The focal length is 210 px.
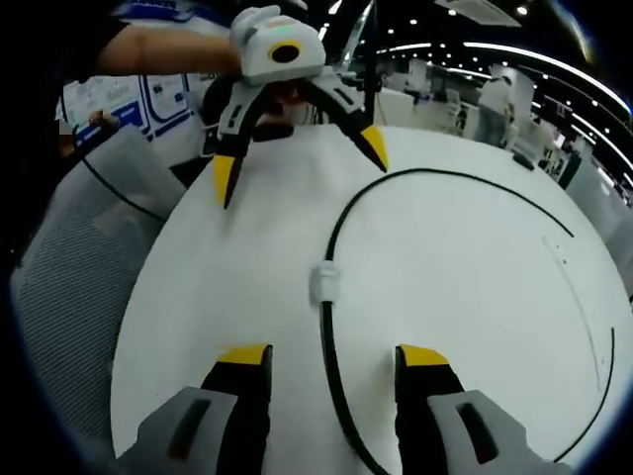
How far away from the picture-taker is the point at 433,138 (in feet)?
1.544

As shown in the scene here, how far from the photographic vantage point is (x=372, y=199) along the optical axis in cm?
24.8

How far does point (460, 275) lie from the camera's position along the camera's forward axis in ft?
0.551

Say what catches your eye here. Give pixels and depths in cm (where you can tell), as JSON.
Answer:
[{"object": "cable", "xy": [336, 233]}, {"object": "gland", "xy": [325, 282], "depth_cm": 14.8}]

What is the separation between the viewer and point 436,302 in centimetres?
15.1

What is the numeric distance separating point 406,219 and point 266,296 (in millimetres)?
168

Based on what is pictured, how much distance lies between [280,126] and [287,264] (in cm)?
40.1

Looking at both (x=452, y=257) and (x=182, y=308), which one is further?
(x=452, y=257)

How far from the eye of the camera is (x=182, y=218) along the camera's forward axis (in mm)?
233

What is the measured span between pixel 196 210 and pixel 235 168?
0.394 ft

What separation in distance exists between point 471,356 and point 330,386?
0.108 metres

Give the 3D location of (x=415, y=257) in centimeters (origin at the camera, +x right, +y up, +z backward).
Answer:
(8.5, -1.1, -18.4)

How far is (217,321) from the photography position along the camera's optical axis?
0.462 ft

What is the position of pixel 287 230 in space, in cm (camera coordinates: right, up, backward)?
(-3.9, 1.6, -21.1)

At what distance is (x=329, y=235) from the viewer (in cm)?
20.5

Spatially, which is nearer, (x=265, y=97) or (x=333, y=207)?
(x=265, y=97)

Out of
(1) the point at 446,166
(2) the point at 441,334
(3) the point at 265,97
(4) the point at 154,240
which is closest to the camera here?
(2) the point at 441,334

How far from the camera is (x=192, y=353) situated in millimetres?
119
